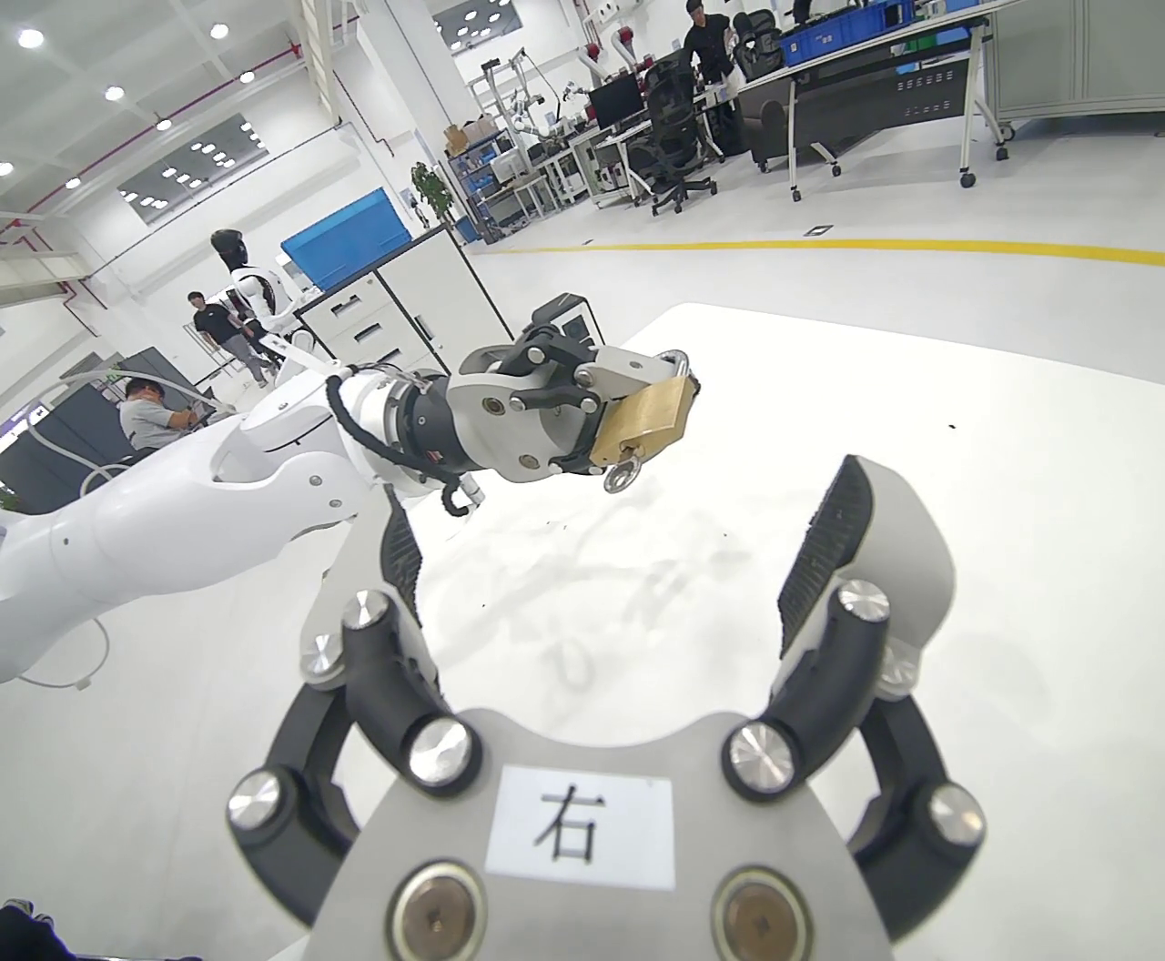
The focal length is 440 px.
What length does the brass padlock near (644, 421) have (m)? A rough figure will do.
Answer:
0.05 meters
